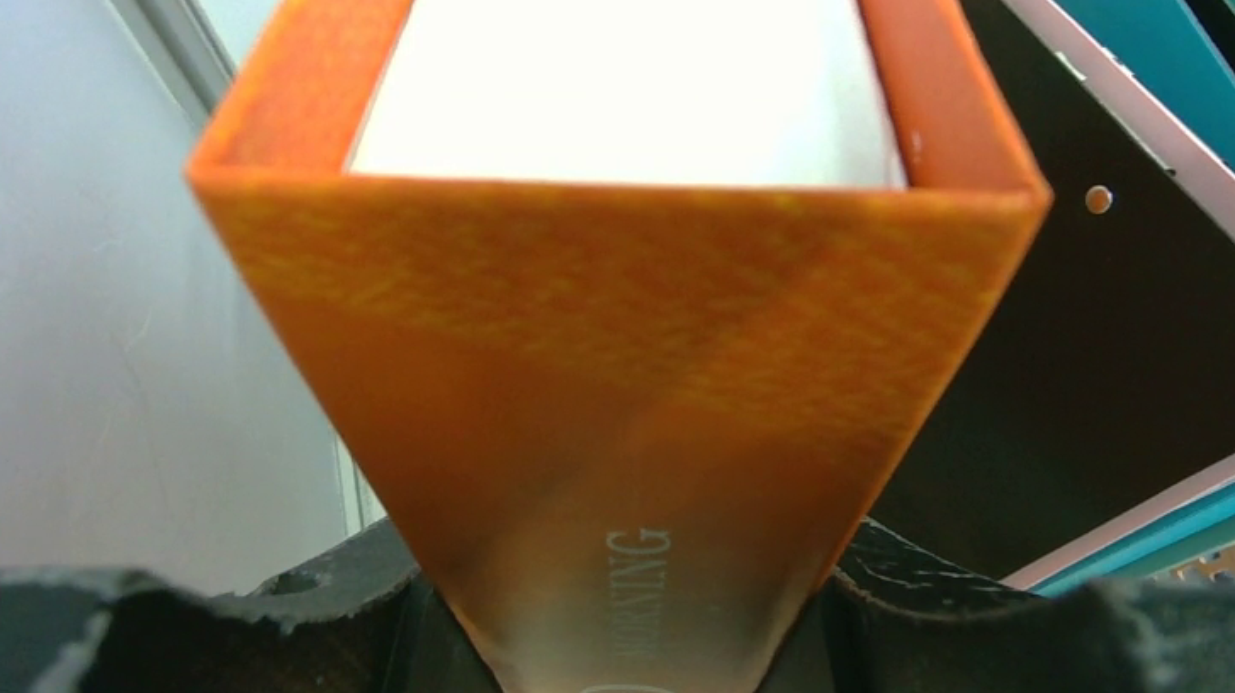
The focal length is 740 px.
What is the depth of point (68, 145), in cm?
28.9
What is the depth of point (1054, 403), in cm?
23.4
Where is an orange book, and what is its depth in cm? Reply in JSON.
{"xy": [622, 313], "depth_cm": 4.9}
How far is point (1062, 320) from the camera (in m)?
0.225
